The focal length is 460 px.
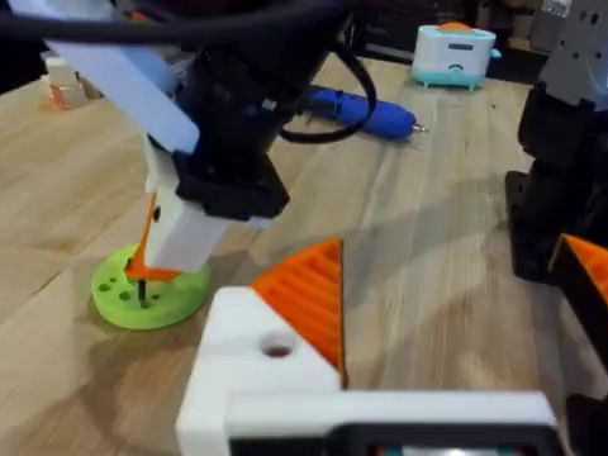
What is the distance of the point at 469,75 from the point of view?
794mm

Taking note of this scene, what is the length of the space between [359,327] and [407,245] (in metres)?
0.12

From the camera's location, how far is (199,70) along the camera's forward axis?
0.24m

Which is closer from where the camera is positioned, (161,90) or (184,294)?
(161,90)

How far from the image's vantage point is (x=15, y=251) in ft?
1.38

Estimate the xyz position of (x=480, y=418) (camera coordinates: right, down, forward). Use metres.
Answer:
(0.038, 0.041, 0.097)

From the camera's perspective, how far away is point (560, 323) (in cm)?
37.3

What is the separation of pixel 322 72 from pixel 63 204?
0.52 metres

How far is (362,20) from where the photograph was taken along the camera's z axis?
175.1 cm

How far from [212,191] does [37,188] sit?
13.68 inches

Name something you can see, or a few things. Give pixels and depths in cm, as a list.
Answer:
- screw (142, 290): 34.6 cm

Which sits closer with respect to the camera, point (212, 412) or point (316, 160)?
point (212, 412)

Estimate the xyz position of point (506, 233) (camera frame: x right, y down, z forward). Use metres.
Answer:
(0.214, 0.006, 0.473)

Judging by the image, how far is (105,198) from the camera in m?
0.49

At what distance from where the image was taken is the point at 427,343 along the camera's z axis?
351mm

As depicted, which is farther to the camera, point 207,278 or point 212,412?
point 207,278

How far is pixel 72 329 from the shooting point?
1.157 ft

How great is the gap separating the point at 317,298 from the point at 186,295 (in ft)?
0.73
